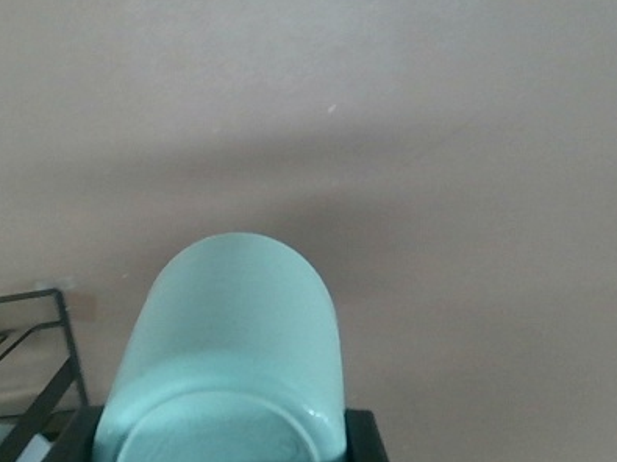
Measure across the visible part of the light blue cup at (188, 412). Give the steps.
Physical size ≈ 5.2 cm
Endpoints: (105, 412), (342, 412)
Apparent size = 342 - 105 = 237 px
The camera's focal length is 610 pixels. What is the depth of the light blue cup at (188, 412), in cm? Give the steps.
Depth = focal length · physical size / apparent size = 610 · 5.2 / 237 = 13.4 cm
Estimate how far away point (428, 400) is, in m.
0.508
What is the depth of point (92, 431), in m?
0.140
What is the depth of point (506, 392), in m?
0.506
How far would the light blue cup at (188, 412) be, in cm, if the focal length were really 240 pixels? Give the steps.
Depth = focal length · physical size / apparent size = 240 · 5.2 / 237 = 5.3 cm
